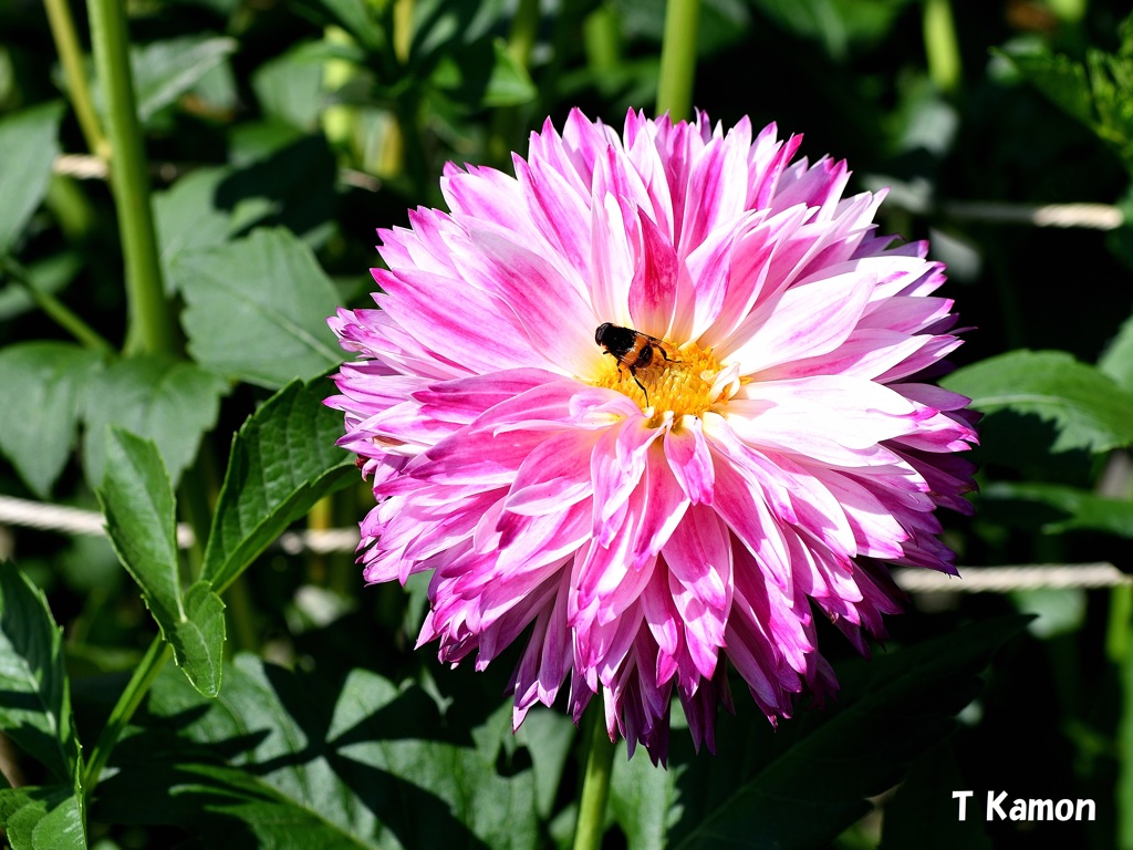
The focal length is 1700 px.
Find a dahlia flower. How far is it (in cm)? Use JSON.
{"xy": [654, 420], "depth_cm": 39.3}
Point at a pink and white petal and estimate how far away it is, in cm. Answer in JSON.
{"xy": [700, 582], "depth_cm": 35.9}
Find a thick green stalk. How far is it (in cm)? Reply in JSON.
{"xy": [125, 711], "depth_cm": 40.8}
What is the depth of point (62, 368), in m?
0.526
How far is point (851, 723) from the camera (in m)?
0.427
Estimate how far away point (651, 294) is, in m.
0.387
